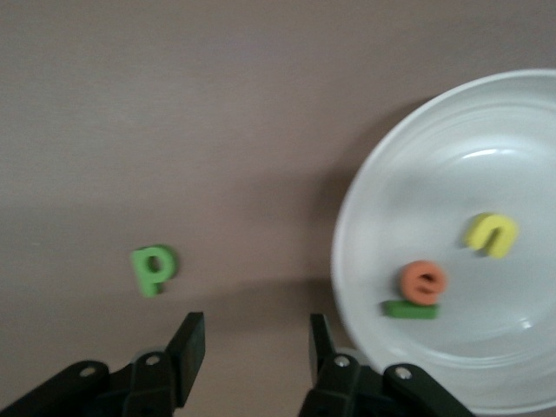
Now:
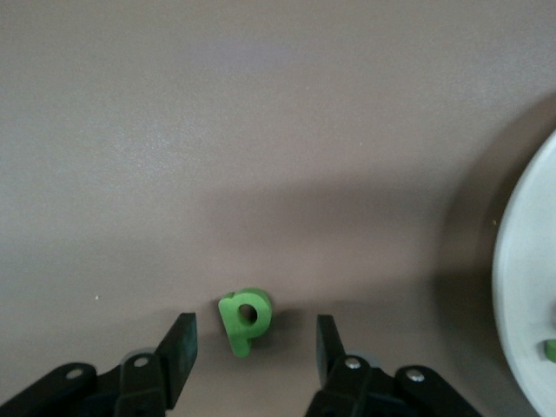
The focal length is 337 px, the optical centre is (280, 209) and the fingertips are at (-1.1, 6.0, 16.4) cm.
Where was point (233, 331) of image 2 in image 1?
[141, 276]
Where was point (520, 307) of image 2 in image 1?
[364, 277]
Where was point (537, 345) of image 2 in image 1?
[379, 305]
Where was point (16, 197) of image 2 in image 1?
out of view
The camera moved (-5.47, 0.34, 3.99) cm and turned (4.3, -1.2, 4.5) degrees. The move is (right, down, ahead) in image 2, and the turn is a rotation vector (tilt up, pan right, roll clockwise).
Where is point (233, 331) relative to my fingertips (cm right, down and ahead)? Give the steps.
Match in image 1: (141, 276)
Lens distortion: small
Without the rotation = (141, 276) rotated by (-4.3, 1.2, -4.5) degrees = (153, 313)
Disparity in x = 153 - 233 = -80 px
Pixels from centre = 153 - 280 = -127 px
Depth = (focal length * move right - pixels from centre * move ahead) / disparity = (337 * (-5.47) - (-127) * 3.99) / (-80) = (-1843.39 - (-506.73)) / (-80) = -1336.66 / (-80) = 16.7 cm
Right of the camera = (x - centre x) * depth / focal length = (233 - 280) * 16.7 / 337 = -2.3 cm
Down from the camera = (y - centre y) * depth / focal length = (331 - 209) * 16.7 / 337 = 6.0 cm
Offset = (right, down, depth) - fingertips = (-2.3, 6.0, 16.7) - (-1.1, 6.0, 16.4) = (-1.2, 0.0, 0.3) cm
Would closing now pinch that exact spot? yes
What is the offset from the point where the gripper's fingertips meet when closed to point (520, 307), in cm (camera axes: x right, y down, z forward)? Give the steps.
Match in image 1: (364, 277)
Lens distortion: small
Without the rotation = (364, 277) rotated by (-4.3, 1.2, -4.5) degrees = (379, 297)
Disparity in x = 379 - 520 = -141 px
Pixels from centre = 379 - 280 = 99 px
Depth = (focal length * move right - pixels from centre * move ahead) / disparity = (337 * (-5.47) - 99 * 3.99) / (-141) = (-1843.39 - 395.01) / (-141) = -2238.4 / (-141) = 15.9 cm
Right of the camera: about 11.5 cm
Down from the camera: about 4.6 cm
Offset = (right, down, depth) - fingertips = (11.5, 4.6, 15.9) - (-1.1, 6.0, 16.4) = (12.6, -1.4, -0.5) cm
Would closing now pinch that exact spot? no
